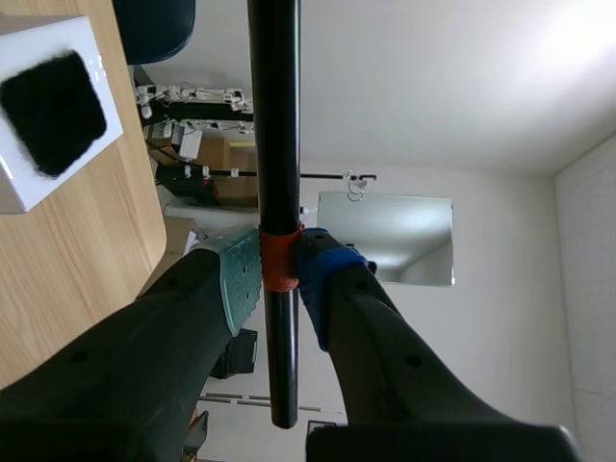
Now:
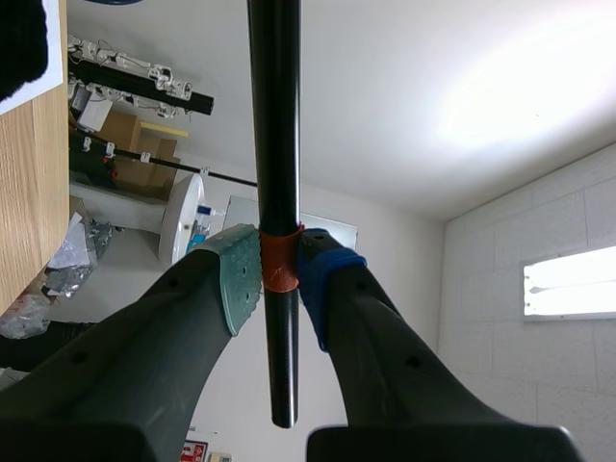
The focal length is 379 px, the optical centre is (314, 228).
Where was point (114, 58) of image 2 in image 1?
[194, 93]
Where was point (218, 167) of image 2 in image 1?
[304, 168]
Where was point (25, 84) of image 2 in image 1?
[94, 141]
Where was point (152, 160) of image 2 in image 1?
[242, 173]
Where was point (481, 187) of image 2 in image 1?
[587, 127]
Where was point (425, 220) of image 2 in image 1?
[529, 178]
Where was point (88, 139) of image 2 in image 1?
[187, 167]
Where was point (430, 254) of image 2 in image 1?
[540, 213]
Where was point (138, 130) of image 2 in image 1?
[227, 150]
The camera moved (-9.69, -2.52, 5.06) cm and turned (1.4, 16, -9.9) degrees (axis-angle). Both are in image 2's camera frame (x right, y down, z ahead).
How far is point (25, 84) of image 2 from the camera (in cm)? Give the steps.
In image 1: (94, 141)
Lens distortion: small
With the camera's turn undone = (94, 141) rotated by (-1.4, -16, 9.9) degrees = (-53, 76)
Disparity in x = -53 - 25 = -78 px
Pixels from centre = -53 - 314 = -367 px
Depth = (focal length · move right - pixels from centre · move ahead) / disparity = (379 · (-9.69) - (-367) · 5.06) / (-78) = (-3672.51 - (-1857.02)) / (-78) = -1815.49 / (-78) = 23.3 cm
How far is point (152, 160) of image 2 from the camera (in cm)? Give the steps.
In image 1: (242, 173)
Lens distortion: small
With the camera's turn undone = (242, 173) rotated by (-1.4, -16, 9.9) degrees = (135, 155)
Disparity in x = 135 - 152 = -17 px
Pixels from centre = 135 - 314 = -179 px
Depth = (focal length · move right - pixels from centre · move ahead) / disparity = (379 · (-9.69) - (-179) · 5.06) / (-17) = (-3672.51 - (-905.74)) / (-17) = -2766.77 / (-17) = 162.8 cm
